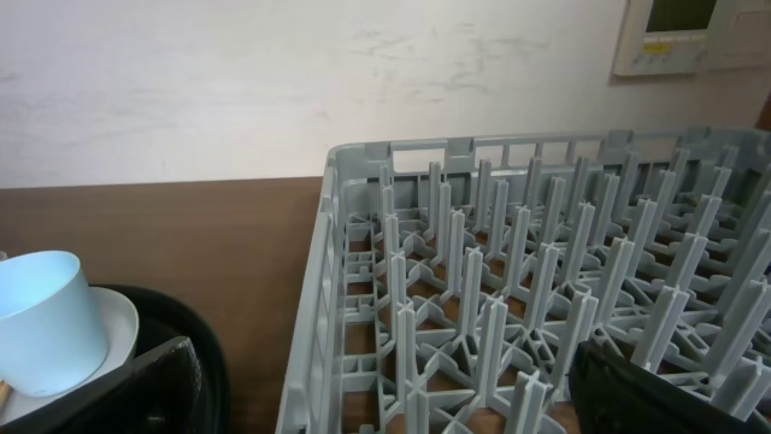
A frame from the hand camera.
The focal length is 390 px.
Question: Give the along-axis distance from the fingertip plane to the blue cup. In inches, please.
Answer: 4.9 inches

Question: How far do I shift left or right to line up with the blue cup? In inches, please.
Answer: left: 8.6 inches

